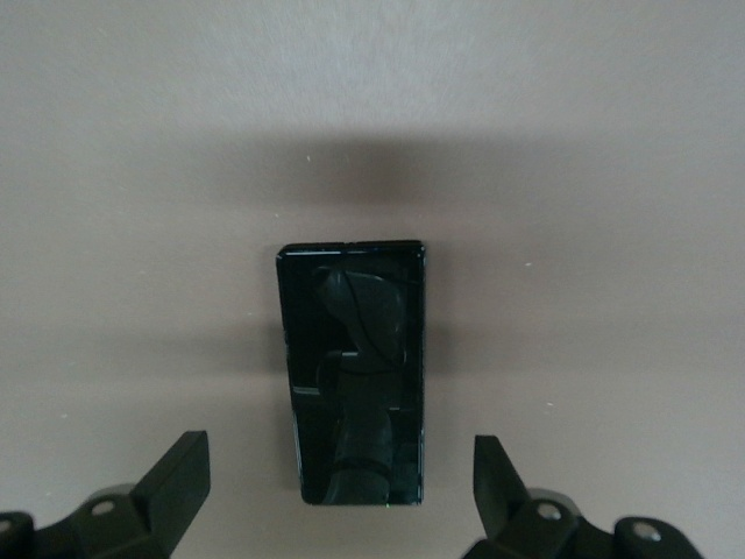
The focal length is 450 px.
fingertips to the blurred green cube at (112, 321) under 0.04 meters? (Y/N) not in this picture
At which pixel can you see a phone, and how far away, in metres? (352, 374), 0.236 meters
